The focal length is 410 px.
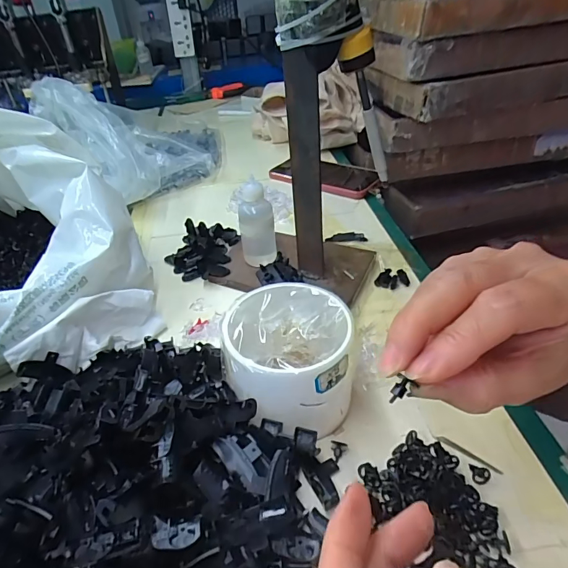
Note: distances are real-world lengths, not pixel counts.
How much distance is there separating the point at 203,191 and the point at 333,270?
0.951ft

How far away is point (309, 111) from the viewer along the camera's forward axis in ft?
1.034

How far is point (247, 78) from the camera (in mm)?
1092

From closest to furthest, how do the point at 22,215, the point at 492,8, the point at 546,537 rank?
the point at 546,537
the point at 22,215
the point at 492,8

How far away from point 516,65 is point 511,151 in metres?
0.135

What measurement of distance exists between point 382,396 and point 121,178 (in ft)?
1.406

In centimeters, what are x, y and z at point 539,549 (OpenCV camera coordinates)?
(13.2, 13.8, 23.5)

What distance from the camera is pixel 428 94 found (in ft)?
1.896

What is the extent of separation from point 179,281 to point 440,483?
0.294 m

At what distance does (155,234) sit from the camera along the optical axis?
1.693 ft

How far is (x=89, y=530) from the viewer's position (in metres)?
0.209

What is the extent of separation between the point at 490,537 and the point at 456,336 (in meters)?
0.139

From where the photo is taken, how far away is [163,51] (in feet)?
3.918

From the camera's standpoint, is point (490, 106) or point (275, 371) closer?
point (275, 371)

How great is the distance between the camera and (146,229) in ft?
1.716

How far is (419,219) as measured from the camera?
0.624 m

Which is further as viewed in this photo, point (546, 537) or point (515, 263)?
point (546, 537)

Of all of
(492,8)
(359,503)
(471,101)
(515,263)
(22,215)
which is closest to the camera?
(359,503)

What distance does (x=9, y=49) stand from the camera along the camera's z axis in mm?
728

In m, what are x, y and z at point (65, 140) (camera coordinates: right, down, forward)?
(-0.221, -0.146, 0.392)

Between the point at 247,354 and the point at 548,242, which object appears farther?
the point at 548,242

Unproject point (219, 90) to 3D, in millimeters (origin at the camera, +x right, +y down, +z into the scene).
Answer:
(-169, -504, 1039)

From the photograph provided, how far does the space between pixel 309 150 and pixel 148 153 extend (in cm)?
35.4
